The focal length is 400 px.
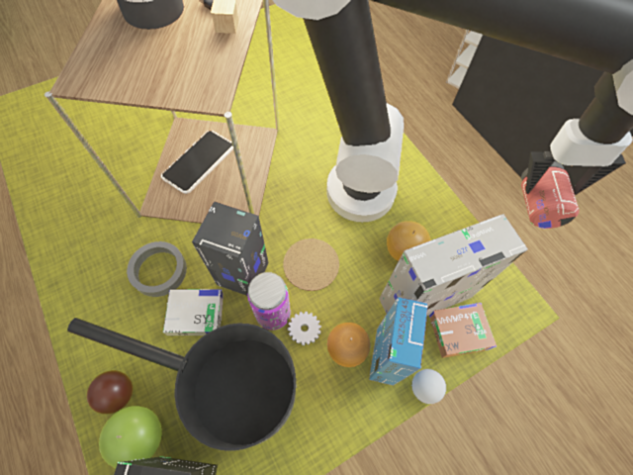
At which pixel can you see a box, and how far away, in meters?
[231,246], 0.569 meters

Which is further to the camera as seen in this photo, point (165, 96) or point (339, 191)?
point (339, 191)

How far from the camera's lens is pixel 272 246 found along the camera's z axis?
76.9 cm

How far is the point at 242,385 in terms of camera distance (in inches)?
25.74

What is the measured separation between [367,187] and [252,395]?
39.5 centimetres

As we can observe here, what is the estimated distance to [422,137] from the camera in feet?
6.793

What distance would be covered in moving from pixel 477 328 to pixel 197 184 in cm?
59.0

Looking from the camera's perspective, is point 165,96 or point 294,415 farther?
point 294,415

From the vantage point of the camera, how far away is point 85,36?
1.839 feet

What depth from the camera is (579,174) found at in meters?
1.674

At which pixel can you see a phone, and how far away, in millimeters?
(197, 161), 836 millimeters

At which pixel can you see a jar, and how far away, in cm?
(269,300), 58.8 cm

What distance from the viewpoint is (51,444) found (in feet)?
4.650

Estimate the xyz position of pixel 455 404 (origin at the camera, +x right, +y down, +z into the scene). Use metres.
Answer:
(0.518, 0.622, 1.506)

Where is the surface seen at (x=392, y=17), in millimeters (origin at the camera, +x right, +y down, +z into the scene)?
(466, -1354, 2485)

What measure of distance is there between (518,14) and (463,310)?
0.450 m

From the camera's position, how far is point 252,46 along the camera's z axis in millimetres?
1015

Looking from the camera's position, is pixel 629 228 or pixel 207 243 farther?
pixel 629 228

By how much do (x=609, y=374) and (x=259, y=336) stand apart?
1575 millimetres

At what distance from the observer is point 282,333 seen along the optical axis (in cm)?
69.6
